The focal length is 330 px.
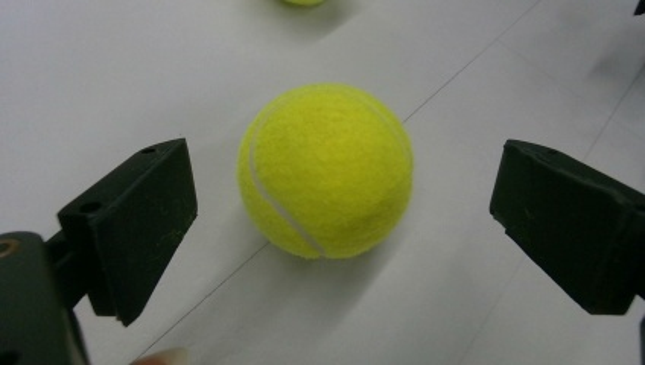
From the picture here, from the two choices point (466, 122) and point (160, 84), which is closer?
point (160, 84)

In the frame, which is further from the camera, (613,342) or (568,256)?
(613,342)

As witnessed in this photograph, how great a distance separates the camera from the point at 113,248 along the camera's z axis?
0.203 feet

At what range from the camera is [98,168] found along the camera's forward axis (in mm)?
152

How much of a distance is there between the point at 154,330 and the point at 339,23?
0.669ft

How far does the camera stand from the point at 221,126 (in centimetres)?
17.1

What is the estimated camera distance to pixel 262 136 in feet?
0.35

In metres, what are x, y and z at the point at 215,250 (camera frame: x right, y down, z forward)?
(-0.046, 0.029, 0.143)

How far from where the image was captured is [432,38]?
0.23 meters

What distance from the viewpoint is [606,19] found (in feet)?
0.90

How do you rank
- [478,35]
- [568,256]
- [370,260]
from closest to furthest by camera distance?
[568,256]
[370,260]
[478,35]

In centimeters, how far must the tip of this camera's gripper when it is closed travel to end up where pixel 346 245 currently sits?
2.6

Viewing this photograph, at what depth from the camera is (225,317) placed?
13.2cm

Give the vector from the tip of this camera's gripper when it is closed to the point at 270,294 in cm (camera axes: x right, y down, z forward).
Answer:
(-2.7, 5.1, 3.0)

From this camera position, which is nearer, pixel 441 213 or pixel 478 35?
pixel 441 213

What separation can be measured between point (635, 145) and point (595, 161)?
0.126 feet

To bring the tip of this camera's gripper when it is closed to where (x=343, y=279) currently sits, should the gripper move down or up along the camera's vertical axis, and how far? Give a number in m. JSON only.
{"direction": "down", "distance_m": 0.047}

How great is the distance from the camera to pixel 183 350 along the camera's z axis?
0.407ft

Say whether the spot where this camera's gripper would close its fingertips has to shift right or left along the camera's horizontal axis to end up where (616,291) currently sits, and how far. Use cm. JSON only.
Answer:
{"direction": "right", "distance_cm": 5.4}

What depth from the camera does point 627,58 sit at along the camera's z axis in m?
0.25

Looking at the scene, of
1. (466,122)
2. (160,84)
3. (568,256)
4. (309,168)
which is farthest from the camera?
(466,122)

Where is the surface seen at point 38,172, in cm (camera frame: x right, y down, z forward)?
(-12.7, -0.5, 14.7)

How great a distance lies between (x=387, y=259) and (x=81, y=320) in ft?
0.41

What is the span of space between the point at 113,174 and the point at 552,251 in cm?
10.1

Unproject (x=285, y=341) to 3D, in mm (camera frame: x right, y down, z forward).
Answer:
(-15, 63, 130)

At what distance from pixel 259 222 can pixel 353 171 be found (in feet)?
0.13

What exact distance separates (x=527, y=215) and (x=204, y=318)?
118 millimetres
